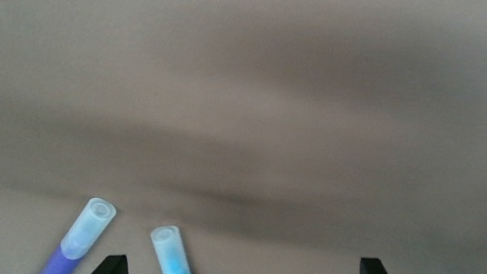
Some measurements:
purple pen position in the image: <64, 265>
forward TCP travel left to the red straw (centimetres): Red straw not found.
